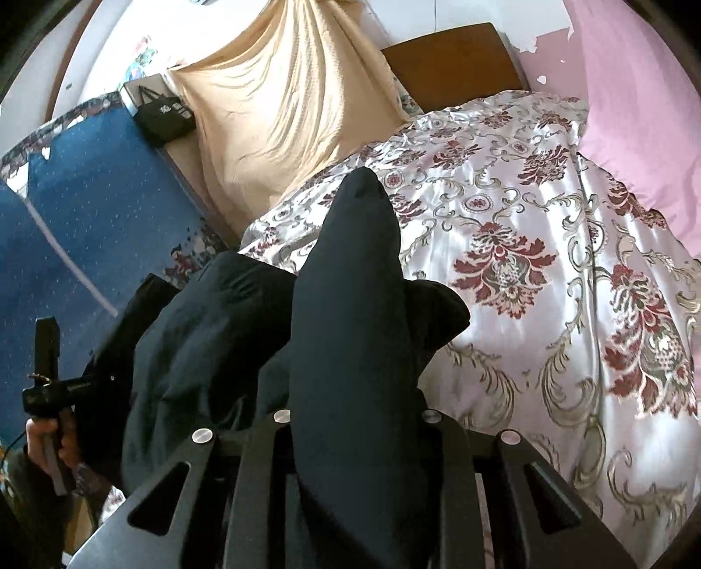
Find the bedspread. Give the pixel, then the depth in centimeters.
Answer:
[548,307], 26.9 centimeters

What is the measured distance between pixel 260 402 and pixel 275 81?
1.61 m

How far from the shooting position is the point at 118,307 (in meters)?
0.77

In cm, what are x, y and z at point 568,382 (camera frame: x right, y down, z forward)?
(21.4, 8.5, 19.3)

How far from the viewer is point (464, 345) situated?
0.988ft

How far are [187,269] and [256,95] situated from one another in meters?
1.04

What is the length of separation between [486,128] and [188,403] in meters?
1.00

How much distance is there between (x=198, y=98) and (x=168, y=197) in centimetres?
72.6

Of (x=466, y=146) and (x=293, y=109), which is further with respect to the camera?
(x=293, y=109)

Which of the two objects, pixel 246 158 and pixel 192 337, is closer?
pixel 192 337

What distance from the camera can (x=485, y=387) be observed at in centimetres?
25.3

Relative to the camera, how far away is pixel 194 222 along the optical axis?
120.4cm

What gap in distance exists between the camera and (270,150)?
1.17 meters

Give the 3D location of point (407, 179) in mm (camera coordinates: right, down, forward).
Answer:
(151, -315, 674)

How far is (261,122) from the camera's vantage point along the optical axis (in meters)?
1.17

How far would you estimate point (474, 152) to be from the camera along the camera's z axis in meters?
0.61

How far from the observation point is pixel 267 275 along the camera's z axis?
227mm

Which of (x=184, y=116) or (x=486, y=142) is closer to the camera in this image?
(x=486, y=142)
